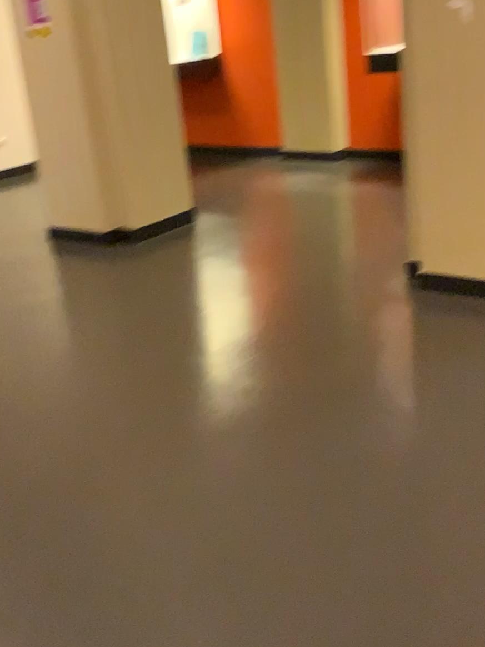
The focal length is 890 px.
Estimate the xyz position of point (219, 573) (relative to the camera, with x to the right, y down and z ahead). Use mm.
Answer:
(-58, 643, 2321)

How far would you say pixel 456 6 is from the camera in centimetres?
358

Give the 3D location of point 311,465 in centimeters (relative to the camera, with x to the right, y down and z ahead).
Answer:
(21, 44, 278)

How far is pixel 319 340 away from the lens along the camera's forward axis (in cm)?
374

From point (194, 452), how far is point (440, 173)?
5.81ft

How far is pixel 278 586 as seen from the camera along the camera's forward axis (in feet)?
7.38

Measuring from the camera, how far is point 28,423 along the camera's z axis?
3265mm

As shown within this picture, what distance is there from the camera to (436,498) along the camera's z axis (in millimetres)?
2538

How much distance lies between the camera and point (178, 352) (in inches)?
148

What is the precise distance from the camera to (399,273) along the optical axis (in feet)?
14.7

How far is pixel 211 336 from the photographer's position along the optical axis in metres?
3.91

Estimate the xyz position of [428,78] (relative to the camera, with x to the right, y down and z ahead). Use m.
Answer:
(0.80, -1.06, 3.77)

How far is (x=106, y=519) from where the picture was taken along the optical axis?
8.56 ft

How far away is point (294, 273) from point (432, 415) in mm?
1770

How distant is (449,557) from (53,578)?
103cm
